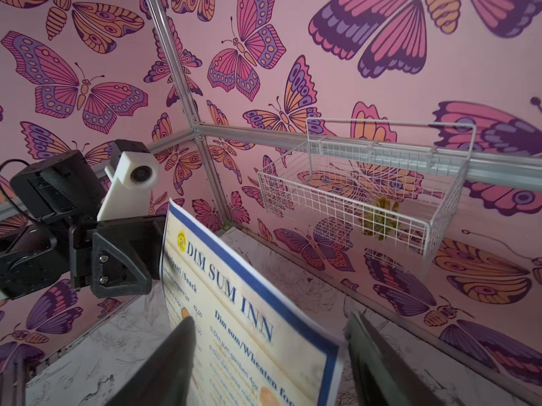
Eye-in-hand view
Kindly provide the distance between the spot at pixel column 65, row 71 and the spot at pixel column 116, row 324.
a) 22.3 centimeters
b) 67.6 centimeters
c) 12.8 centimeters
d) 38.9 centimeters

b

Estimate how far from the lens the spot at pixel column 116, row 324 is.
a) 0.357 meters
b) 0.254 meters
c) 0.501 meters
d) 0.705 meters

d

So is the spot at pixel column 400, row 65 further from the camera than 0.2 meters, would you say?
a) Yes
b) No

a

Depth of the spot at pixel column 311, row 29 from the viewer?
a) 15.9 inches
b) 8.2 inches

a

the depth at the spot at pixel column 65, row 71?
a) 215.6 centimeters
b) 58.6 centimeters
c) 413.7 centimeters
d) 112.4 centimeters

b

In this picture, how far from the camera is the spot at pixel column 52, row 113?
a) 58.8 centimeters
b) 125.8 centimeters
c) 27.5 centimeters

a

